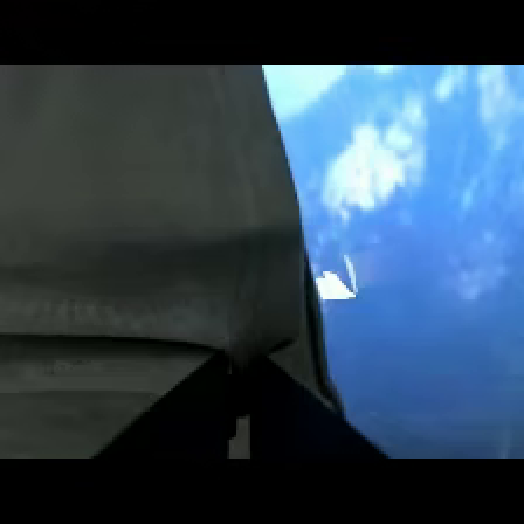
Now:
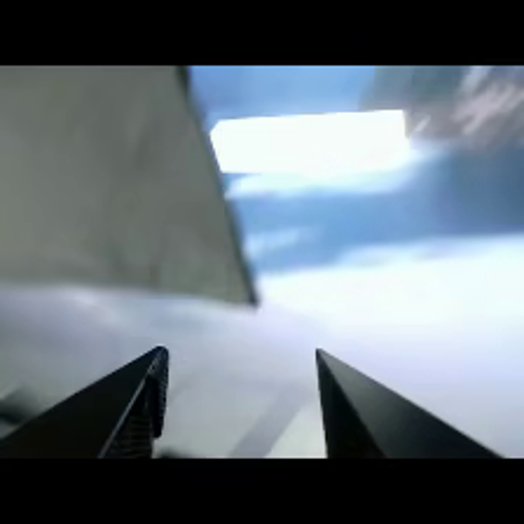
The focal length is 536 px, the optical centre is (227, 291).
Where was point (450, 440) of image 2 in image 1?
on the gripper
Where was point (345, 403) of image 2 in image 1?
on the gripper
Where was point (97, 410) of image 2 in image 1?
on the gripper
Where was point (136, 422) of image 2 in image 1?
on the gripper
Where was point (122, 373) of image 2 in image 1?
on the gripper
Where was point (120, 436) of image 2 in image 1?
on the gripper
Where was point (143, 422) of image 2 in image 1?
on the gripper
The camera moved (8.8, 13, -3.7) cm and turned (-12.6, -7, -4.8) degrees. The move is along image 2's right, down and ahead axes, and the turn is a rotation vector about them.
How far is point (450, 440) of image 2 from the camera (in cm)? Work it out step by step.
Same point in image 1: it moves with the camera, so can't triangulate
Estimated depth ~ 10.6 cm
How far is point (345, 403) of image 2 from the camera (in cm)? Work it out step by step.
Same point in image 1: it moves with the camera, so can't triangulate
Estimated depth ~ 13.2 cm
